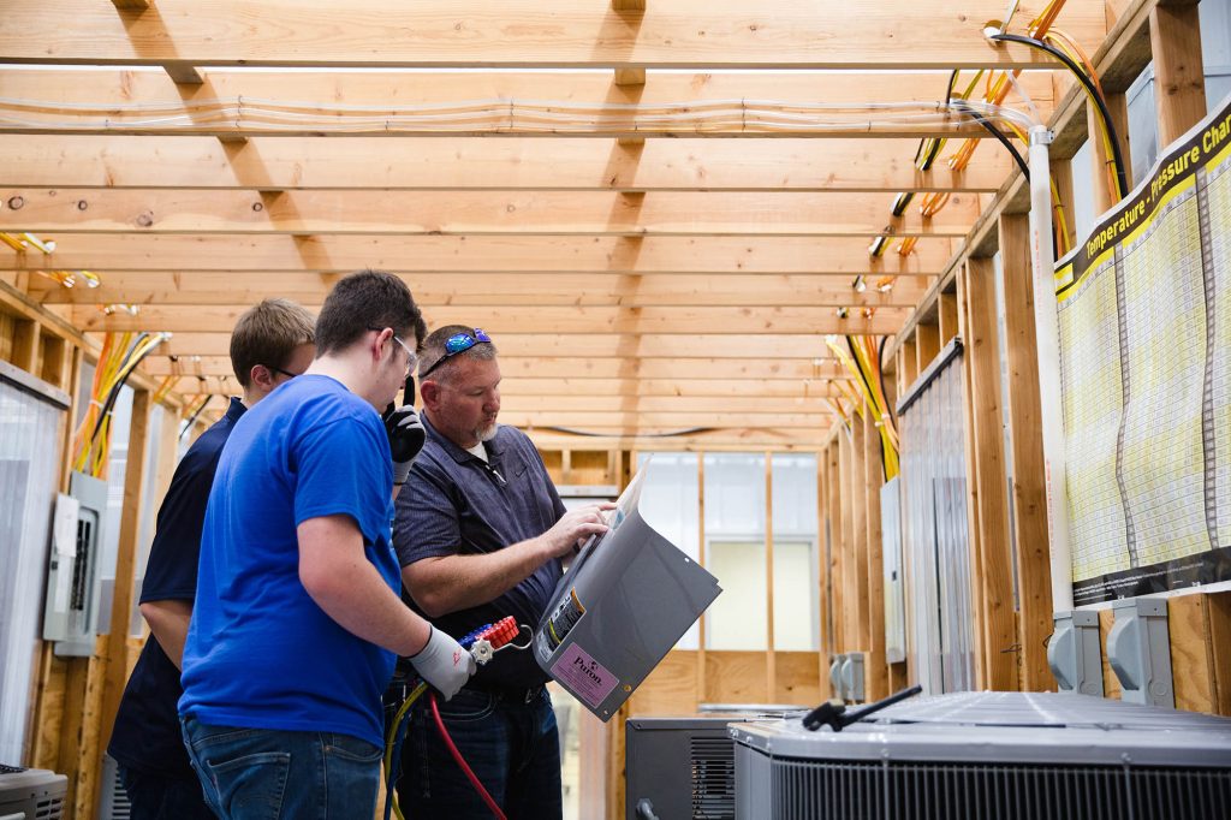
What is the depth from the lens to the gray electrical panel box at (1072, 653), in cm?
242.6
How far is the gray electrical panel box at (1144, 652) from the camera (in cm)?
230.1
